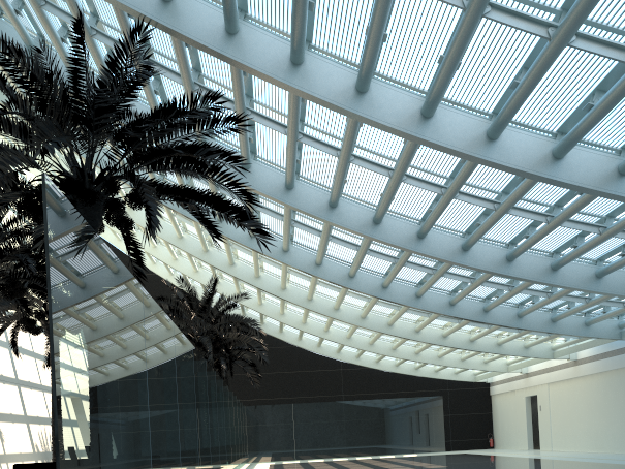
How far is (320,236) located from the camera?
865 inches

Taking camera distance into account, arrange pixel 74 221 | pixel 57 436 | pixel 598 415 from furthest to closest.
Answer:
pixel 598 415, pixel 74 221, pixel 57 436

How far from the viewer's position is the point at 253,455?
4050cm

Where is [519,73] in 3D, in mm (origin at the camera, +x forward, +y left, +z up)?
(11768, -2574, 1951)

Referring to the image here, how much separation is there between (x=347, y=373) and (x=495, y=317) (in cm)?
1896

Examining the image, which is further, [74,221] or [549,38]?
[549,38]

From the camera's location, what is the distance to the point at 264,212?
72.4 feet

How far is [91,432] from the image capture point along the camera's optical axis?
6.18 m

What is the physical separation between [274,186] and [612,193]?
7871 millimetres

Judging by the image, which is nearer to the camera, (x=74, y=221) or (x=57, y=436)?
(x=57, y=436)

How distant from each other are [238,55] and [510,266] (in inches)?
325

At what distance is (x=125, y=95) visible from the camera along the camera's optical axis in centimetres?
1273

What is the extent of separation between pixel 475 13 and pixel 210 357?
21.1m

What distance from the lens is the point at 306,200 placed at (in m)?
18.9

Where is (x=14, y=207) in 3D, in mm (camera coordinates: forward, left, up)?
(12719, 4024, 334)

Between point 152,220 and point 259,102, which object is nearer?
point 152,220

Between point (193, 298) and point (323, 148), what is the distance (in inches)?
616

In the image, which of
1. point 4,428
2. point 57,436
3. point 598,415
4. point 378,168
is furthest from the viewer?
point 598,415

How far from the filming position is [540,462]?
24753 millimetres

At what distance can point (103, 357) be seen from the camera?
6905 millimetres

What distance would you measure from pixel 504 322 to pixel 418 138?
12891 mm

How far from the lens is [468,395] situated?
42.8 m

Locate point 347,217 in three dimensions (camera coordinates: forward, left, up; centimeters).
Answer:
(1886, -72, 32)
